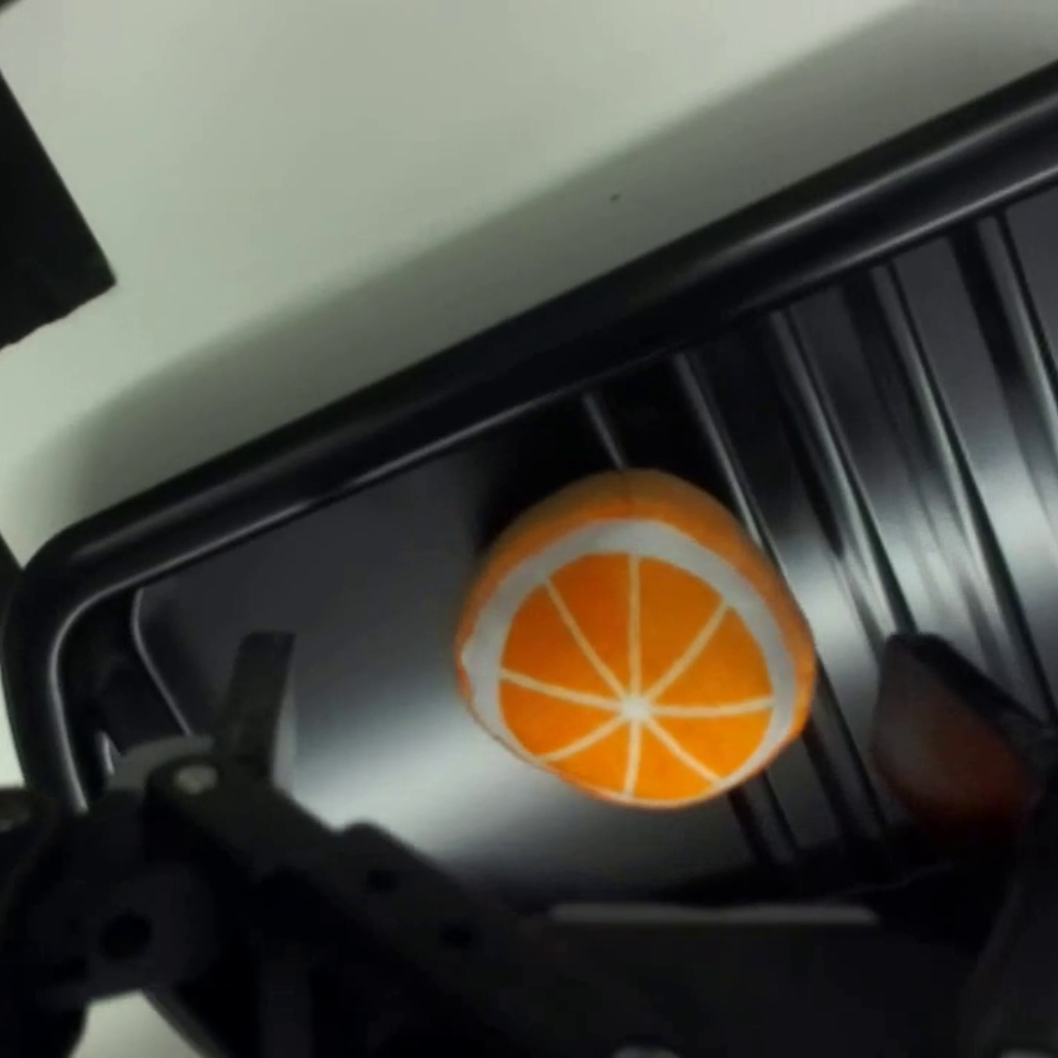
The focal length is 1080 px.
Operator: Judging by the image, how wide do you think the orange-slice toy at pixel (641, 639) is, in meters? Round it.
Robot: 0.06 meters.
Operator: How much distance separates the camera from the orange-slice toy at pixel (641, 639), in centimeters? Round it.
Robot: 17 centimeters.
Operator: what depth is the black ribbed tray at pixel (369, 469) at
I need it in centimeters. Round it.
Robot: 18 centimeters.
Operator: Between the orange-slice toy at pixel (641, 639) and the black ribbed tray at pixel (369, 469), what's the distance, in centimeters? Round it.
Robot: 5 centimeters.
